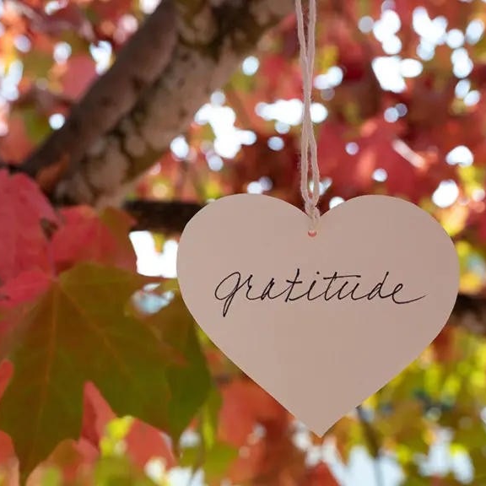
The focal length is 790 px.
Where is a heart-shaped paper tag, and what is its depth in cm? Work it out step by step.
Pixel: (317, 295)
Edge pixels: (180, 282), (452, 308)
Apparent size = sqrt((452 - 180)^2 + (308 - 282)^2) = 273 px
Actual size ≈ 8.7 cm
Distance = focal length * actual size / apparent size = 790 * 8.7 / 273 = 25.2 cm
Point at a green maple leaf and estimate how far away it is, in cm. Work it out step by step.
Pixel: (78, 358)
Edge pixels: (8, 434), (153, 278)
Apparent size = sqrt((153 - 8)^2 + (434 - 278)^2) = 213 px
Actual size ≈ 7.8 cm
Distance = focal length * actual size / apparent size = 790 * 7.8 / 213 = 28.9 cm
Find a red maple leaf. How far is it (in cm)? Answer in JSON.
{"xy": [2, 223], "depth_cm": 31.4}
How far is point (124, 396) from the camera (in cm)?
29.4
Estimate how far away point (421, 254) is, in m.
0.25
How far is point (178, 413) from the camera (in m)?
0.34
